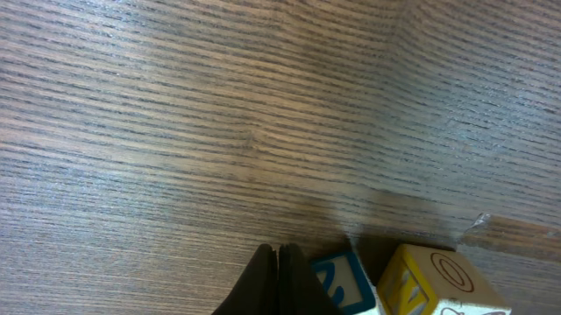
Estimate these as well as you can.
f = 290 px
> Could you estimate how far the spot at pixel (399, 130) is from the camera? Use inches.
Around 4.0 inches
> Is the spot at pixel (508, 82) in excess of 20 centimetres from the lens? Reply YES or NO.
NO
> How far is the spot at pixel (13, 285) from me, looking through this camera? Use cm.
Around 11.7 centimetres
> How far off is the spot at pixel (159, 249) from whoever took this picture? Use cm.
Around 11.5 centimetres
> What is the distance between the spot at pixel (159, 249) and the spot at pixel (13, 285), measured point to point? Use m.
Around 0.064 metres
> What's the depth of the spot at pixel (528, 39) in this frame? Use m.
Around 0.092 metres
